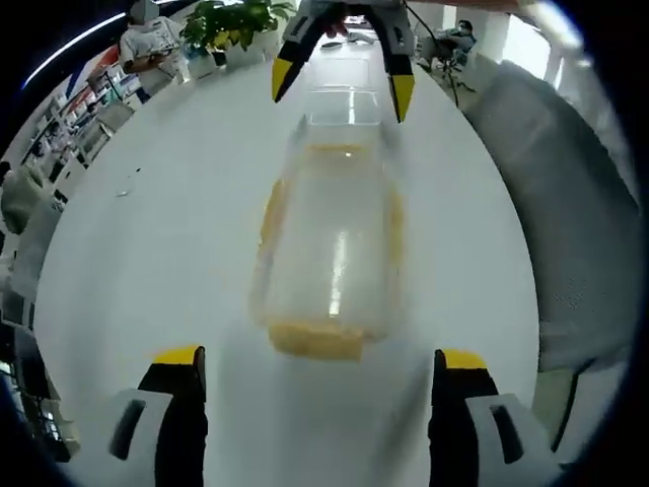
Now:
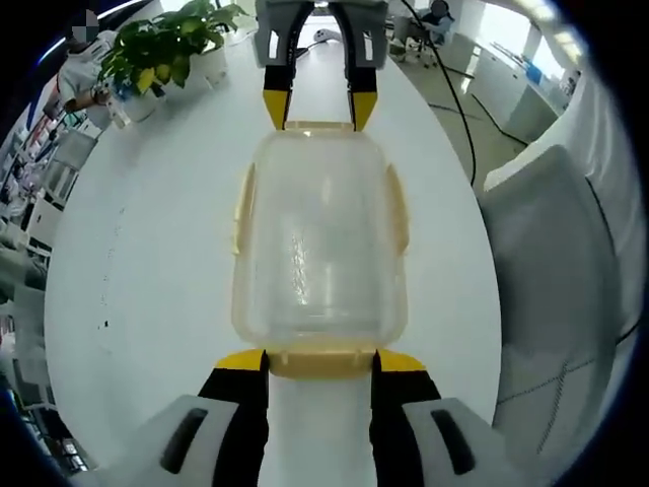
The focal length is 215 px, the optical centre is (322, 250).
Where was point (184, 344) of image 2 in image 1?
[216, 153]
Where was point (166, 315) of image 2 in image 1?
[208, 142]
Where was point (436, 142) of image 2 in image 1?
[429, 83]
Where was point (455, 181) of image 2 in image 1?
[443, 97]
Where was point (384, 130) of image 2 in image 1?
hidden
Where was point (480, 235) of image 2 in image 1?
[464, 119]
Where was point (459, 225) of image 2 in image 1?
[446, 111]
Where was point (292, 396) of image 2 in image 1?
[306, 167]
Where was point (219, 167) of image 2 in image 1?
hidden
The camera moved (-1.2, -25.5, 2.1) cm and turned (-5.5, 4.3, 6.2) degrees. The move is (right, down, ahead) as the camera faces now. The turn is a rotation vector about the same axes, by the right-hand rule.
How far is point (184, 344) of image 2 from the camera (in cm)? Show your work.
Match in image 1: (216, 153)
Lens distortion: too large to triangulate
Depth ≈ 20.3 cm
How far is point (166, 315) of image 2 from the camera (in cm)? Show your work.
Match in image 1: (208, 142)
Lens distortion: too large to triangulate
Depth ≈ 21.6 cm
